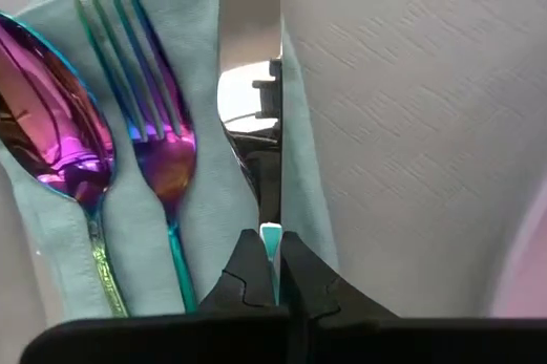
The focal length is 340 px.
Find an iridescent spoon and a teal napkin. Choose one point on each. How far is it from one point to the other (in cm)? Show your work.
Iridescent spoon: at (35, 100), depth ≈ 11.4 cm
Teal napkin: at (219, 211), depth ≈ 13.2 cm
Gap in the image plane ≈ 7.2 cm
Depth gap = 13.2 - 11.4 = 1.8 cm
Distance = √(gap in the image plane² + depth gap²) = √(7.2² + 1.8²) = 7.4 cm
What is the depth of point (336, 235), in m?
0.13
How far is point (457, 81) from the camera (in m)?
0.11
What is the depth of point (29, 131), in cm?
11.6
